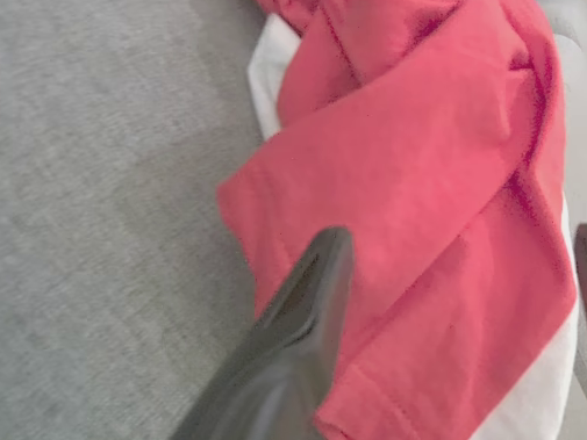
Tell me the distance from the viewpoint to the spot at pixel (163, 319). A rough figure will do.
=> 17 cm
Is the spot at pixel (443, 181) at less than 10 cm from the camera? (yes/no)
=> No
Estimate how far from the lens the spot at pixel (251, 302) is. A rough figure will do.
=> 19 cm
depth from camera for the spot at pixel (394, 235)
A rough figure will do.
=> 16 cm
